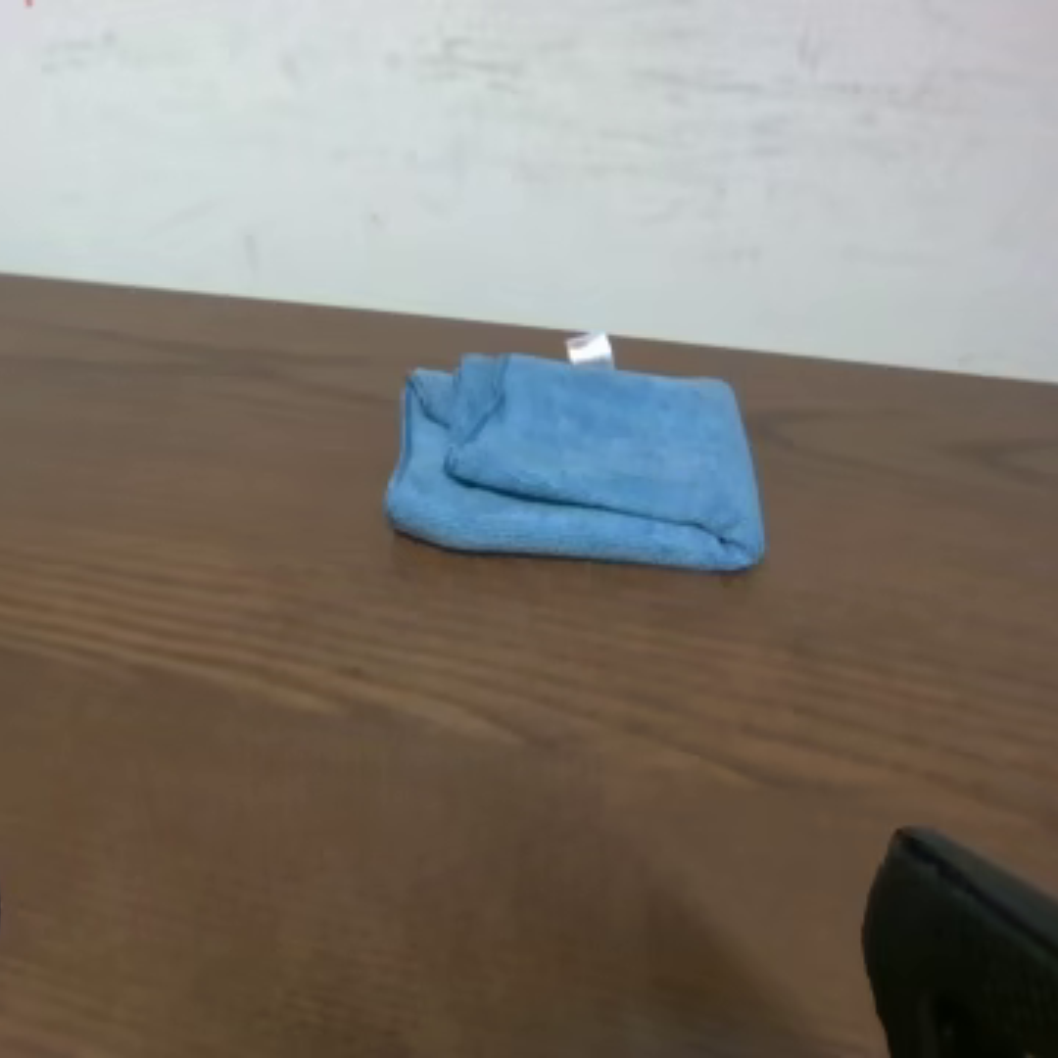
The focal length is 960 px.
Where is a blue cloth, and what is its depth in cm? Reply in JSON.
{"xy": [571, 459], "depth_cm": 41.8}
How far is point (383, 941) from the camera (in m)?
0.26
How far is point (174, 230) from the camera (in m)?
0.66
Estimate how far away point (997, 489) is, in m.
0.46
